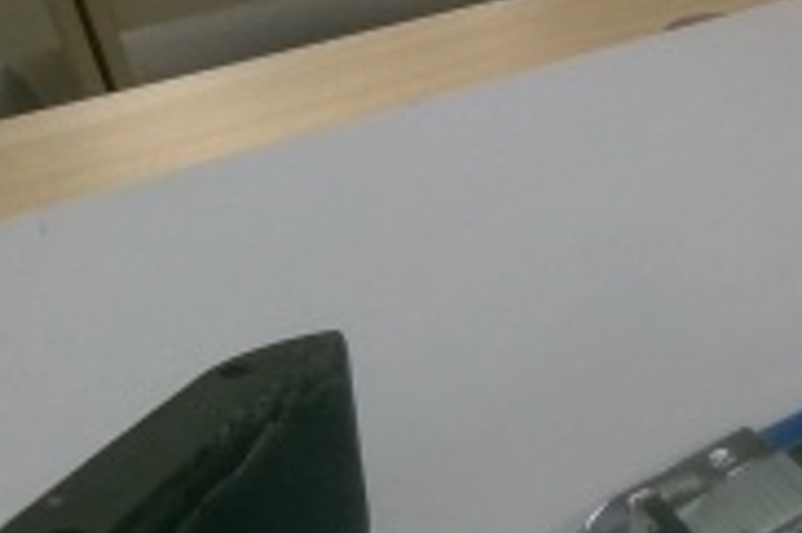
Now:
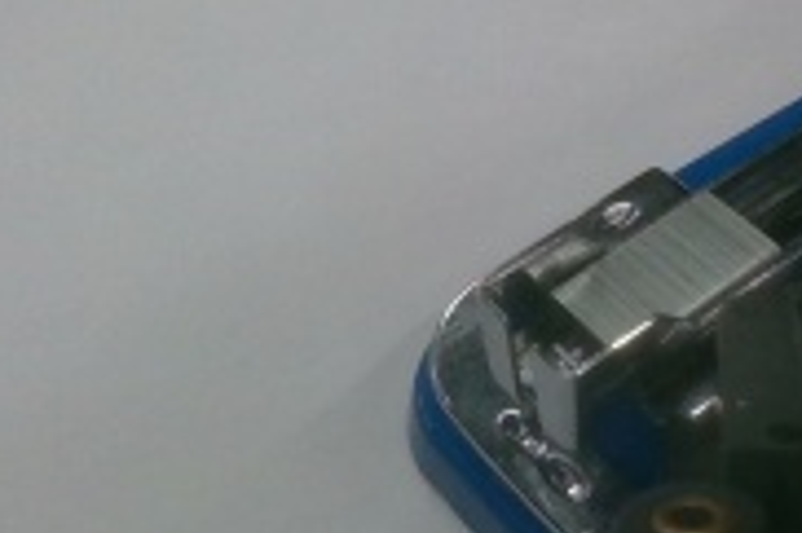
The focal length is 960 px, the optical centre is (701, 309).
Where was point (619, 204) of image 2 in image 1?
[719, 451]
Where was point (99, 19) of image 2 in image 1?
[353, 268]
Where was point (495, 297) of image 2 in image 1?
[637, 510]
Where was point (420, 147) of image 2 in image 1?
[574, 388]
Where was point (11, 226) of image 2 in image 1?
hidden
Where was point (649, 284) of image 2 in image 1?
[740, 511]
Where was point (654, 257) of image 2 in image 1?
[744, 493]
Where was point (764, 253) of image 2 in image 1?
out of view
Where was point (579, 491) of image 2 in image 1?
out of view
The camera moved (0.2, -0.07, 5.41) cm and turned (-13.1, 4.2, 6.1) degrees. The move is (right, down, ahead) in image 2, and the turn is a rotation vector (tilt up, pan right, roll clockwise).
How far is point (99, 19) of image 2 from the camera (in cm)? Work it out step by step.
Match in image 1: (353, 268)
Lens distortion: small
Corrected for the turn = (353, 268) rotated by (13.1, -4.2, -6.1) degrees = (243, 82)
Parallax in x = 243 - 99 = 144 px
Pixels from centre = 243 - 701 = -458 px
Depth = (focal length · move right - pixels from centre · move ahead) / parallax = (960 · 0.2 - (-458) · 5.41) / 144 = (192 - (-2477.78)) / 144 = 2669.78 / 144 = 18.5 cm
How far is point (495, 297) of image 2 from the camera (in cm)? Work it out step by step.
Match in image 1: (637, 510)
Lens distortion: small
Corrected for the turn = (637, 510) rotated by (13.1, -4.2, -6.1) degrees = (578, 298)
Parallax in x = 578 - 495 = 83 px
Pixels from centre = 578 - 701 = -123 px
Depth = (focal length · move right - pixels from centre · move ahead) / parallax = (960 · 0.2 - (-123) · 5.41) / 83 = (192 - (-665.43)) / 83 = 857.43 / 83 = 10.3 cm
